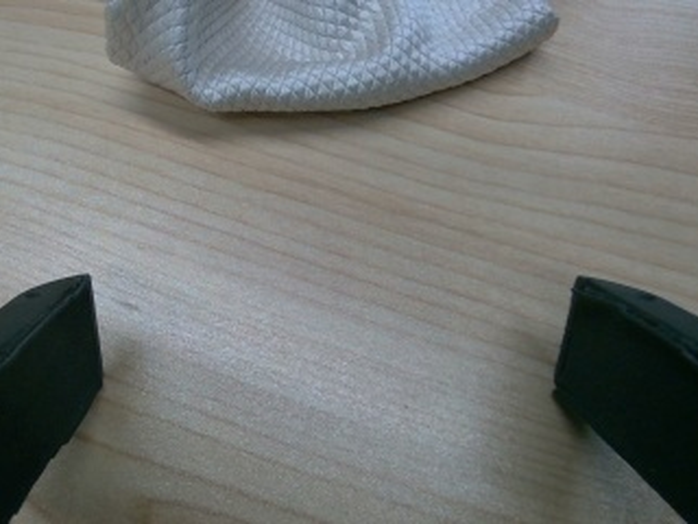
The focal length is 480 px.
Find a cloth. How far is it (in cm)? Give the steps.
Location: (326, 51)
Edges: (110, 55), (522, 55)
Size in pixels = 522 - 110 = 412 px
Real size ≈ 11.1 cm
Distance = focal length * real size / size in pixels = 480 * 11.1 / 412 = 12.9 cm
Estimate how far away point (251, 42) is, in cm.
12.8
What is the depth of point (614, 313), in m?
0.068
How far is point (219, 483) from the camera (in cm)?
8.6
